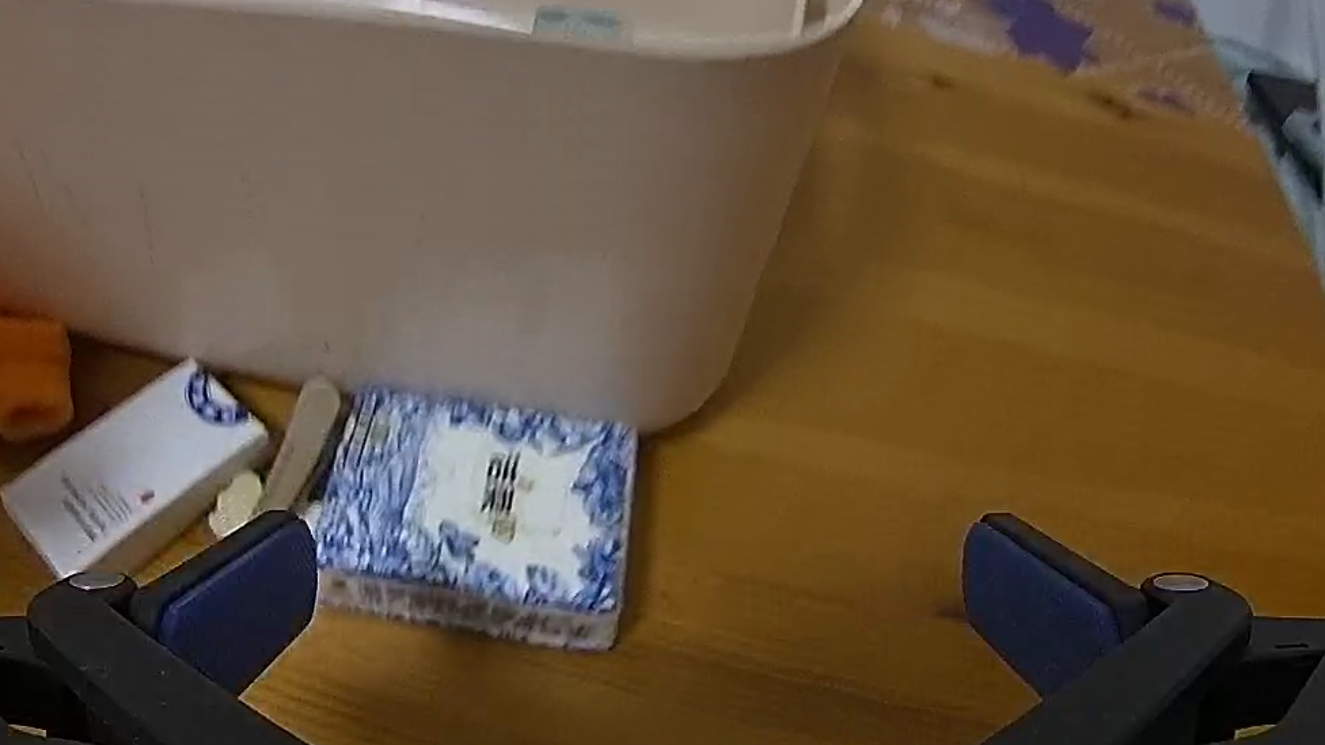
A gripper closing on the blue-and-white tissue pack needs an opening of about 62 millimetres.
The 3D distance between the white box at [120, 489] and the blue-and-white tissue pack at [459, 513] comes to 75 millimetres.
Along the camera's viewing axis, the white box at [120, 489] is 193 millimetres out.
